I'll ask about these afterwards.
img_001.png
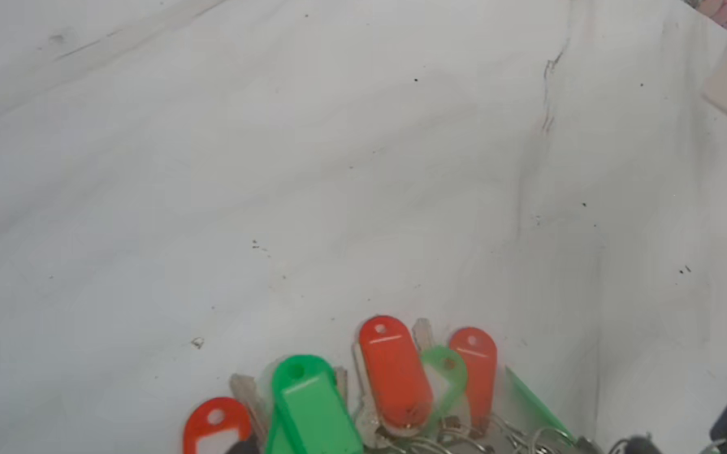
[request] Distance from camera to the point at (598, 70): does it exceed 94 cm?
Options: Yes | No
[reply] No
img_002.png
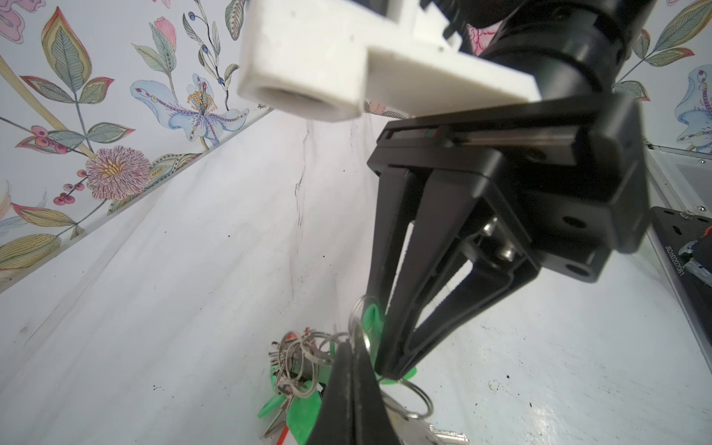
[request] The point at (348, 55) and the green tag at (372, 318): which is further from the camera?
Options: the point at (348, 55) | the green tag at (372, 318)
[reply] the green tag at (372, 318)
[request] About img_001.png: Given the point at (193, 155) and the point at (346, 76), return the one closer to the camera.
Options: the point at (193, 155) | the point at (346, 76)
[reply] the point at (193, 155)
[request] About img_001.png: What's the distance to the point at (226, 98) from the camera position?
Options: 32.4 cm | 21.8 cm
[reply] 32.4 cm
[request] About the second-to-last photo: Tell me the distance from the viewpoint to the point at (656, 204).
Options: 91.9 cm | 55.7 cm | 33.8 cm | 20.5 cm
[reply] 33.8 cm
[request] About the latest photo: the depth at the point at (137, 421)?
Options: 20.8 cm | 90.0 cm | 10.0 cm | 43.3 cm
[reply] 20.8 cm
